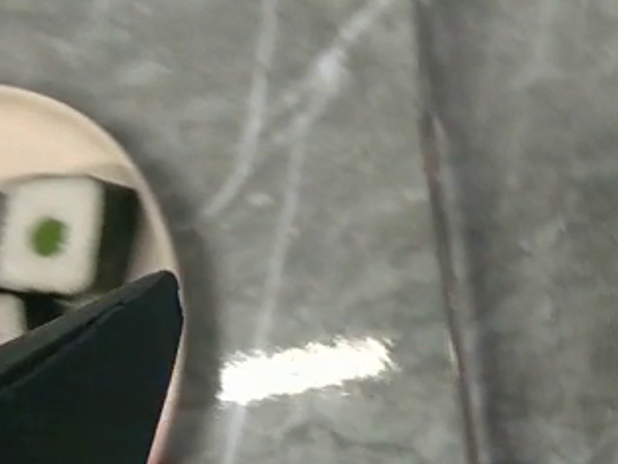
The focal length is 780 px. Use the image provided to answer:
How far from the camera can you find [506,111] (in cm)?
27.0

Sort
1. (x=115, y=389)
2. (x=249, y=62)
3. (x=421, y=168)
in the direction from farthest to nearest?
(x=249, y=62)
(x=421, y=168)
(x=115, y=389)

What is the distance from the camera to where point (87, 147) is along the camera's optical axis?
0.309 meters

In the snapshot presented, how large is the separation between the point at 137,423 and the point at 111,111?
207 mm

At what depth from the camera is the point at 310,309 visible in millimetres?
278

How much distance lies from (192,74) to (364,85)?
0.071 metres

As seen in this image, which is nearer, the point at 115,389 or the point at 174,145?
the point at 115,389

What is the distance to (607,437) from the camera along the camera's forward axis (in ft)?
0.781

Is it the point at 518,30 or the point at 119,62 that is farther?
the point at 119,62

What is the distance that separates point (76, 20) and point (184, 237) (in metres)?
0.110

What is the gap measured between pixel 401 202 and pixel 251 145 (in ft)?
0.207

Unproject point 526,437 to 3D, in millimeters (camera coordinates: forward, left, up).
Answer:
(246, -70, -66)

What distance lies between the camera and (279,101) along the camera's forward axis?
11.77 inches

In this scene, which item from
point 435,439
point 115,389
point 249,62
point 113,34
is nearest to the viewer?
point 115,389

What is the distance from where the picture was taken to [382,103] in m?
0.286

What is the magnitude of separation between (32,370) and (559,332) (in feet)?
0.613

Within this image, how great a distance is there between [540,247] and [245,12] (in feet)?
0.489

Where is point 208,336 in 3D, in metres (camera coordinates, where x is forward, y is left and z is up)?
(0.288, 0.035, -0.037)

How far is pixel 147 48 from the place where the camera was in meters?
0.323

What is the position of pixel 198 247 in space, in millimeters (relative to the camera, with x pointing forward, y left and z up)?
(297, 40, -6)

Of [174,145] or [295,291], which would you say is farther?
[174,145]

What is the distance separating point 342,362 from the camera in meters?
0.270

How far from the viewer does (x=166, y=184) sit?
0.306 m
